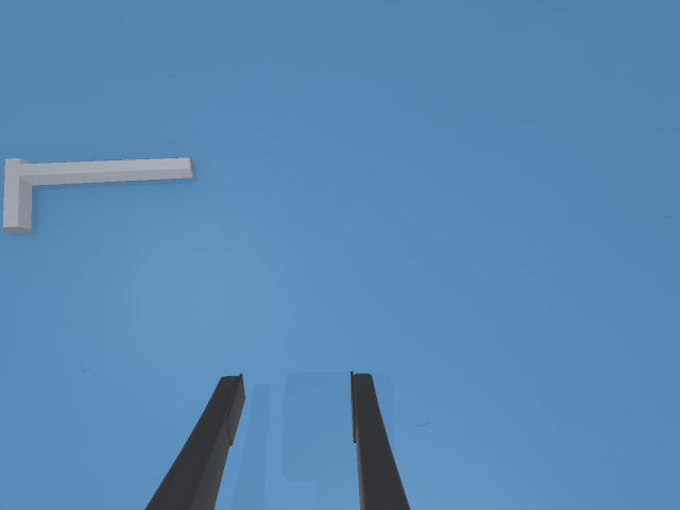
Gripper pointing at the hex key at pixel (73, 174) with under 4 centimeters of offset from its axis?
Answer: no
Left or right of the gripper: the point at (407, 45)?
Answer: right
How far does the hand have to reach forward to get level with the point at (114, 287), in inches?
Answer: about 1.8 inches
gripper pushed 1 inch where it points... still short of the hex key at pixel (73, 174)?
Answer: yes
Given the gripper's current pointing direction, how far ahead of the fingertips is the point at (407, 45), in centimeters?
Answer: about 12.9 centimeters
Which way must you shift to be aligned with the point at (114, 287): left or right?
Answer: left
